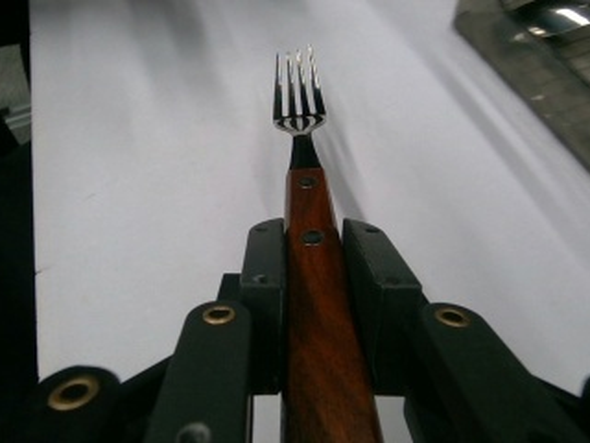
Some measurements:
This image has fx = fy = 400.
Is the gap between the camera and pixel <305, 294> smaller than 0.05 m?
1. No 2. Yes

1

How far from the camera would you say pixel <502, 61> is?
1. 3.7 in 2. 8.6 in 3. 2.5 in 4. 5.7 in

2

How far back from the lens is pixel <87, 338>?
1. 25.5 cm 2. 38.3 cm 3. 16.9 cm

3

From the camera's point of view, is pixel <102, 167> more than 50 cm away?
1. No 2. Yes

1

